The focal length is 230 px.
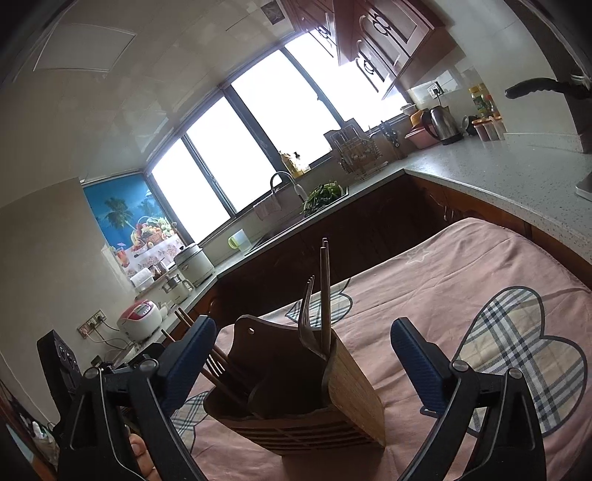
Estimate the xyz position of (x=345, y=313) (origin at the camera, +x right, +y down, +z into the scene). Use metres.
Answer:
(0.089, 0.118, 0.436)

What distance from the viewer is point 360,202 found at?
1.214 m

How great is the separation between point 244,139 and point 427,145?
1.592m

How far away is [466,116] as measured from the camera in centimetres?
80.7

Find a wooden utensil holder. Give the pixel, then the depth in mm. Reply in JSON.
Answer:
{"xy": [355, 392], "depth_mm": 171}

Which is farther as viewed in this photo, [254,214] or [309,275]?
[254,214]

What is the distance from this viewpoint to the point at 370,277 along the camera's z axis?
49.6 centimetres

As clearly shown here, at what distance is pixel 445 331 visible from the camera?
25.2 centimetres

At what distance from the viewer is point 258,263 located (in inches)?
58.63

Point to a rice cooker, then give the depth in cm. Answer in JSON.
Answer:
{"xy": [143, 320], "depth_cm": 107.8}

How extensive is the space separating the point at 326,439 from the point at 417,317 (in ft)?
0.741

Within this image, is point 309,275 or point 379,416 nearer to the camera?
point 379,416

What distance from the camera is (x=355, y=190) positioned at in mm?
1295

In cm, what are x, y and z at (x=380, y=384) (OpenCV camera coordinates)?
(10.3, 16.9, 24.8)

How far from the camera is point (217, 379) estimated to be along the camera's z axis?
0.688 ft

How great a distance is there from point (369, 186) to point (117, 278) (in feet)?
6.255

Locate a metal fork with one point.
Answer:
(306, 315)

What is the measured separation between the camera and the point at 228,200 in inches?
86.36

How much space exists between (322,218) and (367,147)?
0.642m

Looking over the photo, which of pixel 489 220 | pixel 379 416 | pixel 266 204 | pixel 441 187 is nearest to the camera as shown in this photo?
pixel 379 416
